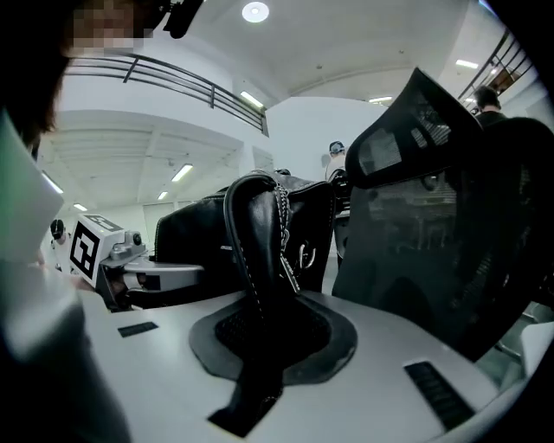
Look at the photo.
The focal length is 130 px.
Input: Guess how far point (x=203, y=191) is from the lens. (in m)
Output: Close to 5.517 meters.
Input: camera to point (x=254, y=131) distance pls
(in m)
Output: 2.548 meters or so.
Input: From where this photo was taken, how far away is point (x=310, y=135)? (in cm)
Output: Roughly 240.8 centimeters from the viewpoint.
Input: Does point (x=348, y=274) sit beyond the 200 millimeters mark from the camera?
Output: yes
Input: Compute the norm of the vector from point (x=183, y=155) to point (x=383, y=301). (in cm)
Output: Best guess: 370.6 centimeters.
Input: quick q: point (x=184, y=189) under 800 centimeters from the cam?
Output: yes
